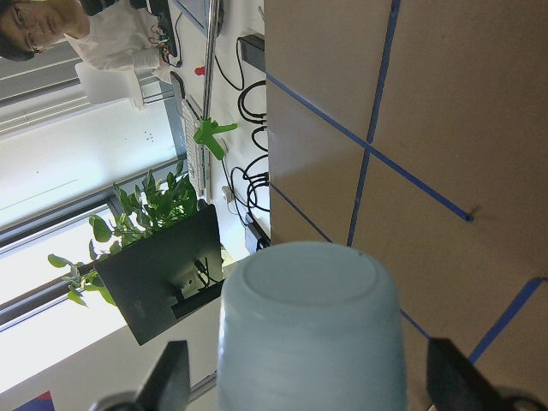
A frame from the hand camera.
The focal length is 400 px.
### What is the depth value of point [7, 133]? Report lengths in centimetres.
311.5 cm

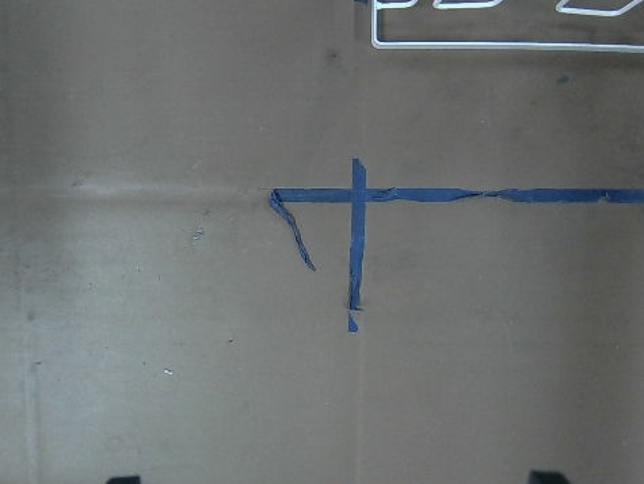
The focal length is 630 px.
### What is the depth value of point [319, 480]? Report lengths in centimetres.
48.3 cm

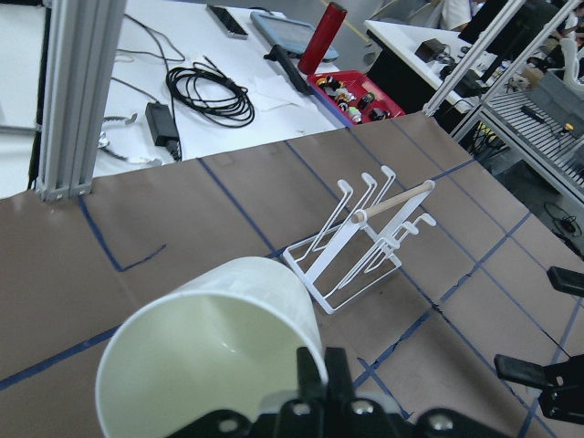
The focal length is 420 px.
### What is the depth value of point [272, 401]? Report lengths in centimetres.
19.7 cm

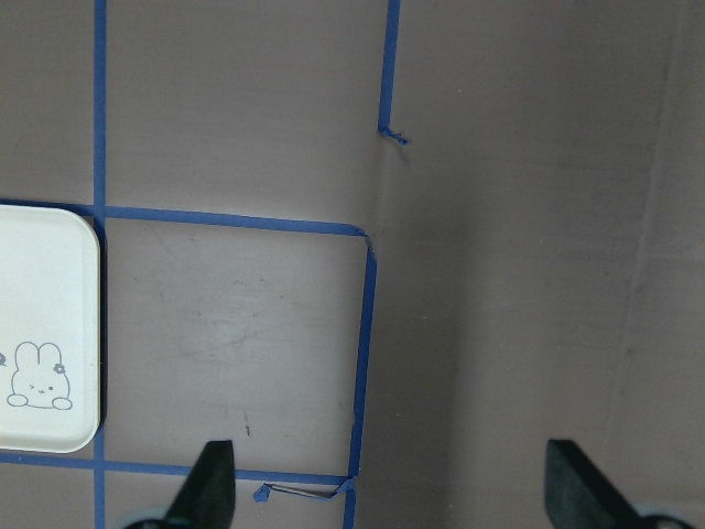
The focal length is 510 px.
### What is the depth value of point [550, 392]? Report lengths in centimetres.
47.6 cm

